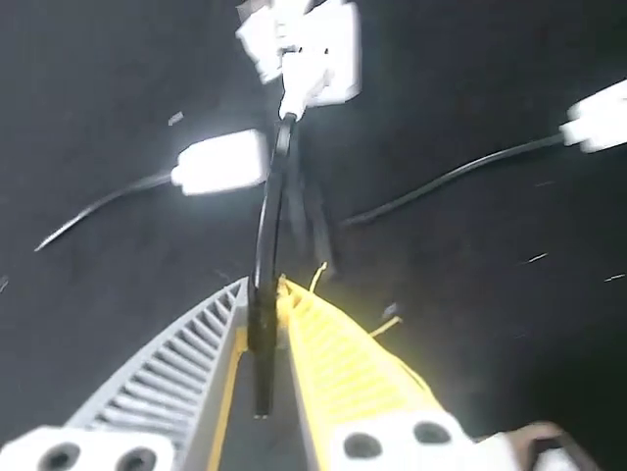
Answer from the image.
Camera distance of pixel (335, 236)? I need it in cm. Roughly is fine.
28 centimetres
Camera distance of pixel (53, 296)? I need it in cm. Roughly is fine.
34 centimetres
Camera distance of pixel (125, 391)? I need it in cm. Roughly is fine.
9 centimetres
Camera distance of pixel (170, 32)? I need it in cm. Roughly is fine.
32 centimetres
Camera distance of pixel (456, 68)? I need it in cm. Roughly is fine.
26 centimetres
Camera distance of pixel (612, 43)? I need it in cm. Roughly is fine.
24 centimetres
